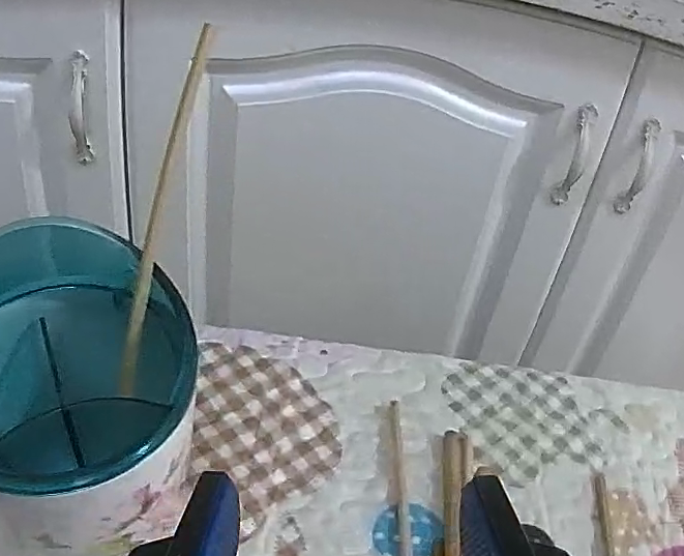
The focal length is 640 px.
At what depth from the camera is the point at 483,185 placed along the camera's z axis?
0.584 m

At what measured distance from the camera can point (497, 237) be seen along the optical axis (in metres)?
0.621

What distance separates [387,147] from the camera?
1.829 feet

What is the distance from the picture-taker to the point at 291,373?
1.312 ft

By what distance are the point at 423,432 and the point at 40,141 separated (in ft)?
1.382

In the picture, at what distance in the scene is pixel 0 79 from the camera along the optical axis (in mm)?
487

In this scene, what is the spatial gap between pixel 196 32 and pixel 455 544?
1.379ft

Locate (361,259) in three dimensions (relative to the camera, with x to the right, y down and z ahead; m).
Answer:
(0.019, -0.019, 0.632)

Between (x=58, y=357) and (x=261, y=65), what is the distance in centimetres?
31.6

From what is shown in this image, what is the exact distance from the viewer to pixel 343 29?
0.487 meters

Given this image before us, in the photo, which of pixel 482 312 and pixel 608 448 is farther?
pixel 482 312

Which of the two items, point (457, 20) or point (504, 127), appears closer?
point (457, 20)

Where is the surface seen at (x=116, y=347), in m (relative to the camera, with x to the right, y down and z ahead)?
(-0.103, 0.030, 0.278)

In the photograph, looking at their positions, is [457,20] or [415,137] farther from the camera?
[415,137]

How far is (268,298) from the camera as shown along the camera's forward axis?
0.660 meters

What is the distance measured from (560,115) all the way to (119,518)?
0.487 metres

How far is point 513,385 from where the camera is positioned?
0.416 meters
